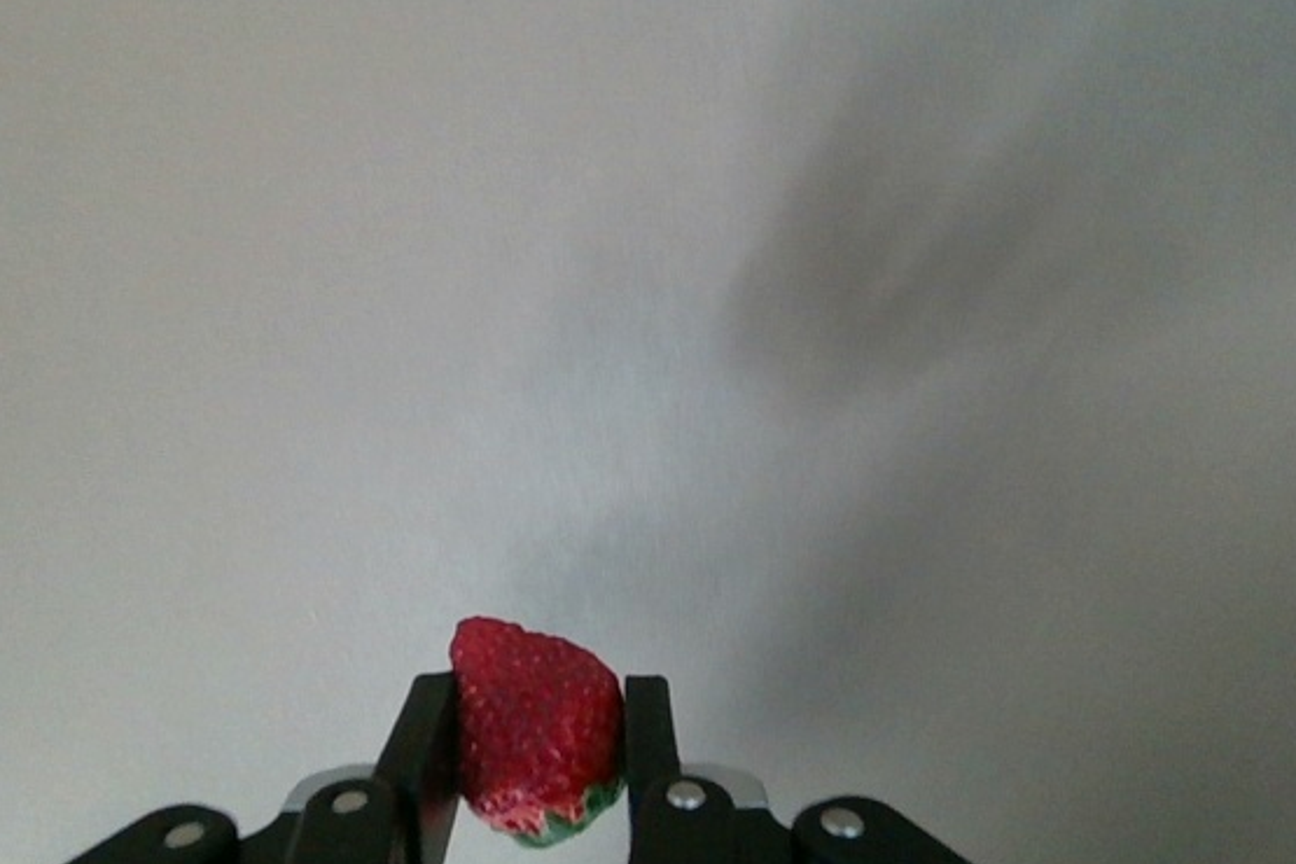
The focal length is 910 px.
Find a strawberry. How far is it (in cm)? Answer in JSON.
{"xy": [535, 732], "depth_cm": 14.4}
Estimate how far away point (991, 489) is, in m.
0.208
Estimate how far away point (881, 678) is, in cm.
23.6
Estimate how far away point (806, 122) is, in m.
0.192
